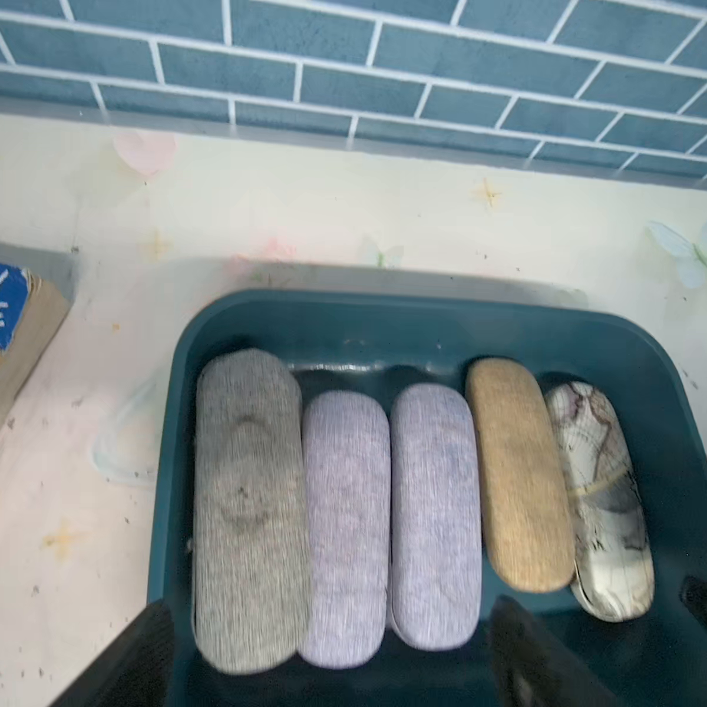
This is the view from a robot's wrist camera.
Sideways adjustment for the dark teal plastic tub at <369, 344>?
2.9 cm right, more or less.
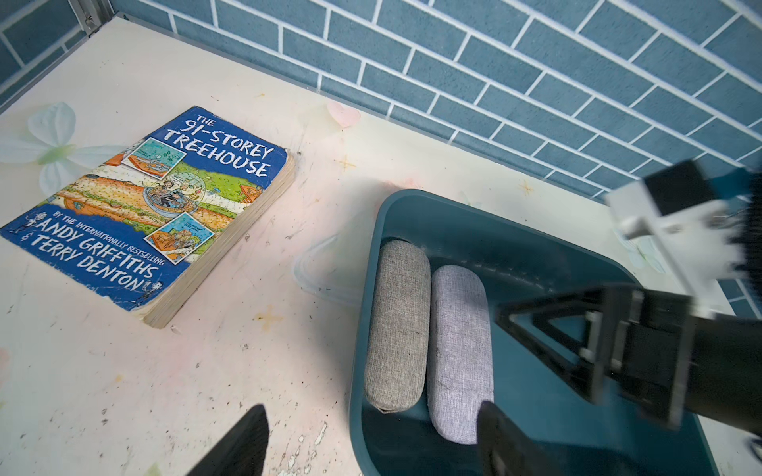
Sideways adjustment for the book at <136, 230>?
19.8 cm left, more or less.
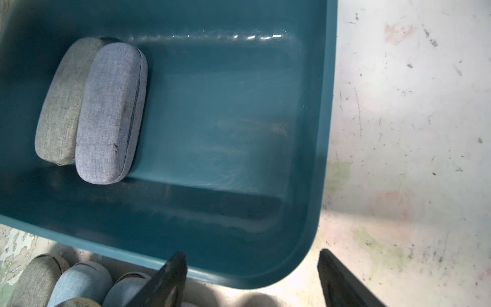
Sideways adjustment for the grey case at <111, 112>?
15.0 cm left, more or less.
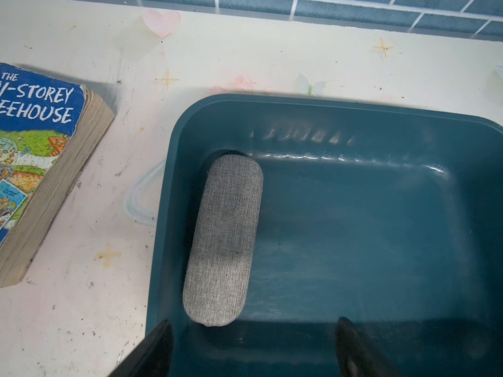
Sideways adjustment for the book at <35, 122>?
22.7 cm left, more or less.
